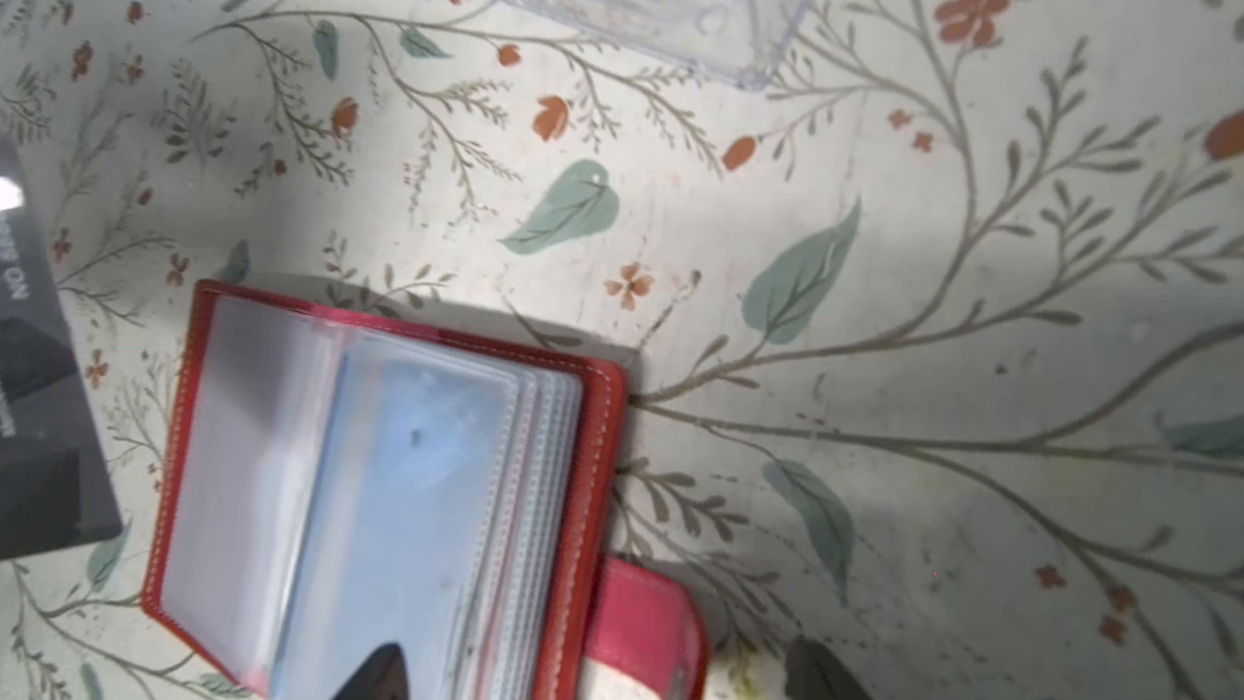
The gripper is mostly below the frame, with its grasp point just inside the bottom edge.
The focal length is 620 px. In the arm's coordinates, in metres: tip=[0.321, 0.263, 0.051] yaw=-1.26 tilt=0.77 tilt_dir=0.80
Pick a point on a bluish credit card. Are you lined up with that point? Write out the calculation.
Bluish credit card: at (411, 476)
Spot straight below the gripper: (681, 633)
Offset right in the image ≈ -0.067 m
Offset up in the image ≈ 0.028 m
Image right, in the arm's axes = (cos(yaw), sin(yaw)) = (cos(-1.26), sin(-1.26)) = (0.306, -0.952)
Image up, in the arm's axes = (-sin(yaw), cos(yaw)) = (0.952, 0.306)
Move = offset right × image right + offset up × image up = -0.067 × (0.306, -0.952) + 0.028 × (0.952, 0.306) = (0.006, 0.072) m
Goal = tip + move = (0.321, 0.263) + (0.006, 0.072) = (0.327, 0.335) m
Length of the move = √(0.006² + 0.072²) = 0.072 m
Lined up (within 0.02 m)? 0.072 ≥ 0.02, so no
